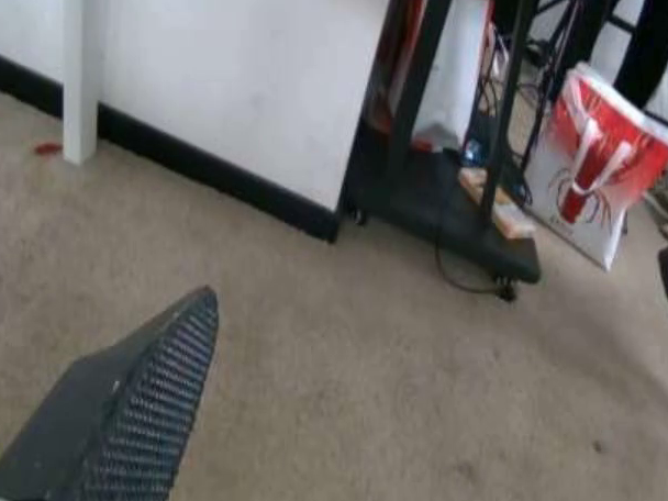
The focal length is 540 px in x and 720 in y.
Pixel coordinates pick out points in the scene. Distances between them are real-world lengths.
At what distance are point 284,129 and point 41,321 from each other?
0.428 metres

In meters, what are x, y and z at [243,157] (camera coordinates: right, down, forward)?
(-0.157, -0.123, 0.973)

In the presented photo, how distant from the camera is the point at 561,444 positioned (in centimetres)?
83.8

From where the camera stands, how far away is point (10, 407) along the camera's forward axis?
60.9cm

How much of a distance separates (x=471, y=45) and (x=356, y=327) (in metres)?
0.513

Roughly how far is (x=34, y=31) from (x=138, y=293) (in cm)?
43.3

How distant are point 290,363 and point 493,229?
1.729 ft

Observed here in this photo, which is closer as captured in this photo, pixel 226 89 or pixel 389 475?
pixel 389 475

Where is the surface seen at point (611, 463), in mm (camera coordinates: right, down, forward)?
(463, 267, 846)

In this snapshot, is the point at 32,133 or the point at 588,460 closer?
the point at 588,460

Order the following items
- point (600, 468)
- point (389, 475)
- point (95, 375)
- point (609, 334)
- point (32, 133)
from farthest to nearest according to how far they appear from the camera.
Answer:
point (609, 334), point (32, 133), point (600, 468), point (389, 475), point (95, 375)

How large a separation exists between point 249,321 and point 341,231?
0.970 feet

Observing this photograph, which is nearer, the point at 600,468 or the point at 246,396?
the point at 246,396

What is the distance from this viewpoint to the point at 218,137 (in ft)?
3.169

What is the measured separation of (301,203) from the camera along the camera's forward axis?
983 millimetres

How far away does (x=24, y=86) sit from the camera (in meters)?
0.984

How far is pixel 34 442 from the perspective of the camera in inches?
3.10

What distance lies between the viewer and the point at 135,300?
30.29 inches

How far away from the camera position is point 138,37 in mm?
917

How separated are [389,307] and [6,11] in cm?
74.5

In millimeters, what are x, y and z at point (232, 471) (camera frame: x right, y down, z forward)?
(-114, 192, 634)

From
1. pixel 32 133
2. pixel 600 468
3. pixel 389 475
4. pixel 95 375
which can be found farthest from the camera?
pixel 32 133

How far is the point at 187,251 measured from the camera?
2.854 ft
